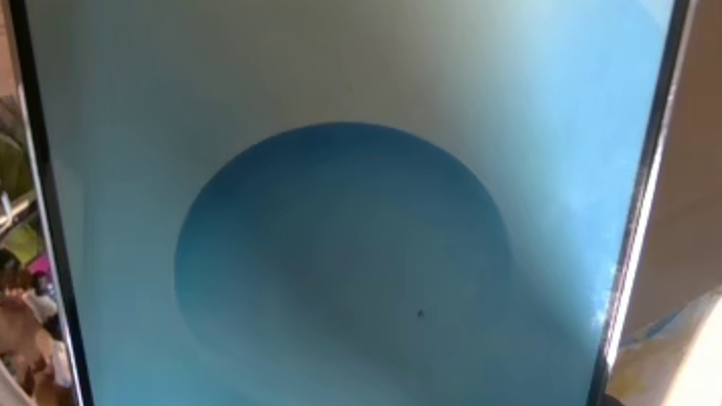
Between the spot at pixel (37, 124) and the spot at pixel (658, 273), how far is it?
[A] 213.9 cm
[B] 322.9 cm
[C] 141.7 cm
[D] 93.8 cm
[D]
Is it the spot at pixel (153, 271) or the spot at pixel (658, 273) that's closer to the camera?
[A] the spot at pixel (153, 271)
[B] the spot at pixel (658, 273)
[A]
Let me know the depth of the spot at pixel (37, 124).
[A] 3.2 cm
[B] 1.5 cm
[C] 7.1 cm
[D] 15.6 cm
[C]
How far into the scene is the spot at pixel (167, 279), counting from the camera?
[A] 14.3 cm
[B] 7.9 cm
[B]
Guess how far the spot at pixel (481, 157) is from the lens.
[A] 7.5 cm
[B] 3.8 cm
[C] 14.9 cm
[D] 1.9 cm
[A]
Straight-line distance, the spot at pixel (570, 342) to the spot at pixel (153, 271)?
[A] 1.2 cm
[B] 2.5 cm
[C] 5.3 cm
[D] 0.6 cm
[C]
Range to the spot at pixel (384, 295)?
[A] 1.3 cm
[B] 2.4 cm
[C] 4.4 cm
[D] 8.1 cm
[D]
Please report the distance between the lens and the spot at pixel (570, 342).
[A] 27.9 cm
[B] 15.3 cm
[C] 4.6 cm
[D] 8.4 cm
[D]
